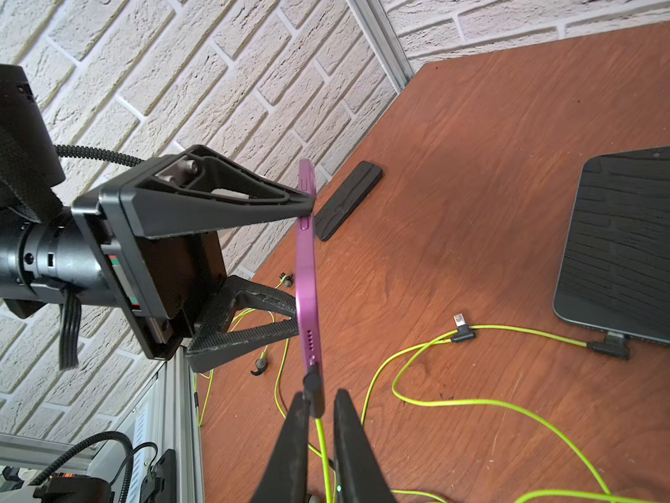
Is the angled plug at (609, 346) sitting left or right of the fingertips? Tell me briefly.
The angled plug at (609, 346)? right.
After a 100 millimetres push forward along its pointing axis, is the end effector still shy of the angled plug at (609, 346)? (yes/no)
No.
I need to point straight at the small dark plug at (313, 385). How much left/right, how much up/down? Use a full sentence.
The offset is 3 millimetres to the left and 10 millimetres up.
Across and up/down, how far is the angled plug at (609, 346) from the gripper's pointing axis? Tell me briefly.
You'd move 182 millimetres to the right and 46 millimetres down.
